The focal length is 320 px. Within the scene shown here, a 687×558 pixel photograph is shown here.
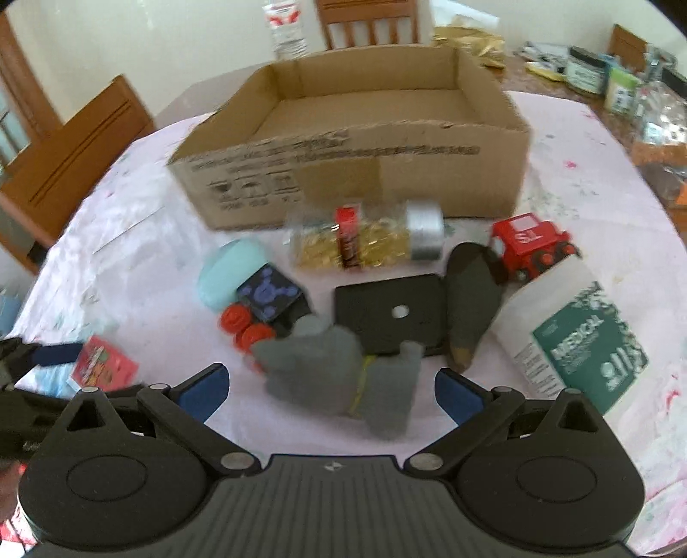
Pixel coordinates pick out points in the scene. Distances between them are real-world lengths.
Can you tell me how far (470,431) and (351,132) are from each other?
0.164m

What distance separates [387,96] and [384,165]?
0.717 ft

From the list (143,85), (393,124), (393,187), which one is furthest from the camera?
(143,85)

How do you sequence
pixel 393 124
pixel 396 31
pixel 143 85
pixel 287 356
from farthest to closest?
pixel 143 85 > pixel 396 31 > pixel 393 124 > pixel 287 356

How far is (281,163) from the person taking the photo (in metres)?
0.193

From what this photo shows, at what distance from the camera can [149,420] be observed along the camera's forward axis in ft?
0.245

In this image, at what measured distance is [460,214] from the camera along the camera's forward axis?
0.210m

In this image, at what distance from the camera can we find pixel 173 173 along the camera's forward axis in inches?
8.02

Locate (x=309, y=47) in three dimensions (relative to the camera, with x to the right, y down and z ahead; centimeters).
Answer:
(-9.2, -99.3, 99.7)

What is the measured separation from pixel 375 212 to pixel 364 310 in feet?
0.186

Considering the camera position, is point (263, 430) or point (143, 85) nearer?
point (263, 430)

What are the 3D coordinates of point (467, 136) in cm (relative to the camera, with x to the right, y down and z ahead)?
(7.7, -9.1, 15.6)

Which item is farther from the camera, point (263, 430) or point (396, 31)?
point (396, 31)

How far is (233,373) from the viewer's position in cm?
18.5

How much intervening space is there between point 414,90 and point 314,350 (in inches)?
14.29

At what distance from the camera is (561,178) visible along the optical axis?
223 millimetres

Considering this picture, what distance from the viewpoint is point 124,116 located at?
497mm

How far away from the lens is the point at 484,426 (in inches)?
2.65

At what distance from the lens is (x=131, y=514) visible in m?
0.035

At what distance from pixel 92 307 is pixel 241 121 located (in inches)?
9.39

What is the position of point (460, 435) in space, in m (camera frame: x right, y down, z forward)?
(0.030, 0.032, 0.065)

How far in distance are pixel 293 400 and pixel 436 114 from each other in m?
0.308

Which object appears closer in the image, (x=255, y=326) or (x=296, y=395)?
(x=296, y=395)
